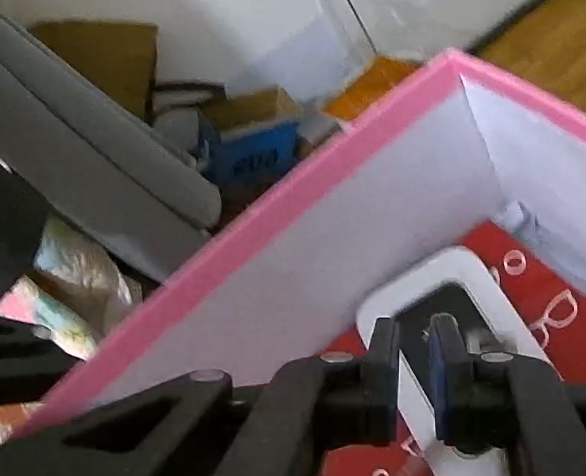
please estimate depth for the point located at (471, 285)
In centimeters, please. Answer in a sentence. Looking through the camera, the point located at (471, 285) is about 23.4cm away.
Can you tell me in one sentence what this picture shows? A dark gripper reaches into a white-walled container with a pink rim, which has a red patterned bottom and a white-and-black object inside, with boxes and other clutter blurred in the background.
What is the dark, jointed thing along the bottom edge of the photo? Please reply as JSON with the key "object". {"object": "robot gripper"}
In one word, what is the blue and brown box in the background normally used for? Storage
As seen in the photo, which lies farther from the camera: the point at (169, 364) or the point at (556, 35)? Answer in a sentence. Of the pair the point at (169, 364) and the point at (556, 35), the one farther out is the point at (556, 35).
